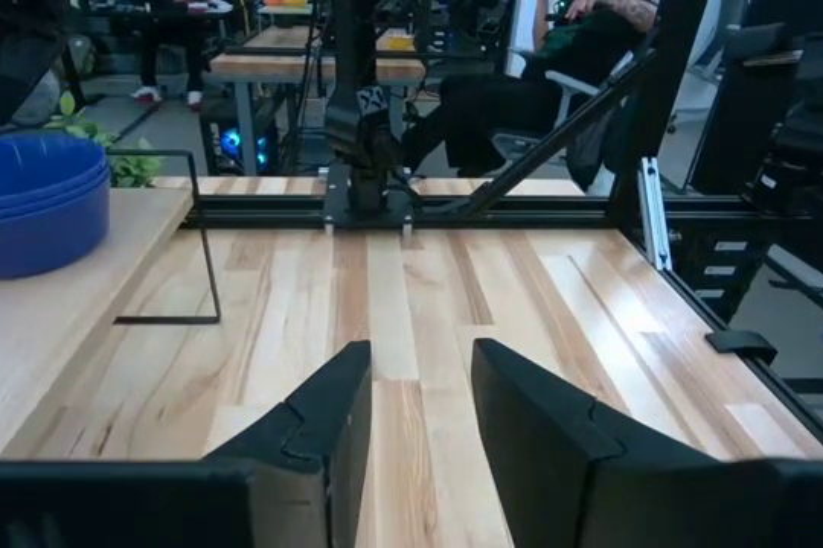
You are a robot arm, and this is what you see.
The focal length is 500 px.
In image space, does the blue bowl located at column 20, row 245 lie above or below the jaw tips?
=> above
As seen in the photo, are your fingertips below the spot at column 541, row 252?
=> yes
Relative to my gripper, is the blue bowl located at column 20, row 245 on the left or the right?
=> left
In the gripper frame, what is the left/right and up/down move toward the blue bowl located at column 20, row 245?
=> left 9.0 in and down 1.1 in
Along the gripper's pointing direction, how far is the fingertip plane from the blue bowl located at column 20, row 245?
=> 7.3 in
